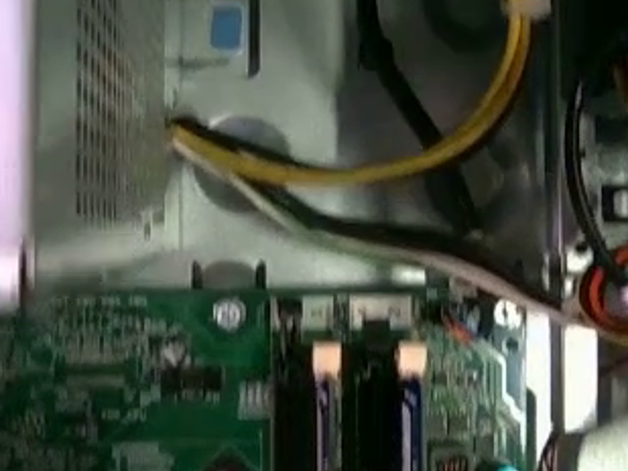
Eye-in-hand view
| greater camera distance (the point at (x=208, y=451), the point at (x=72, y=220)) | The point at (x=208, y=451). |
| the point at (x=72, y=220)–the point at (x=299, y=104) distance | 0.145 m. |
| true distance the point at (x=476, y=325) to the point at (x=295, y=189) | 0.060 m. |
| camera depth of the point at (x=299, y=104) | 0.223 m. |
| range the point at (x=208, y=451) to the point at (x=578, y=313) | 0.100 m. |
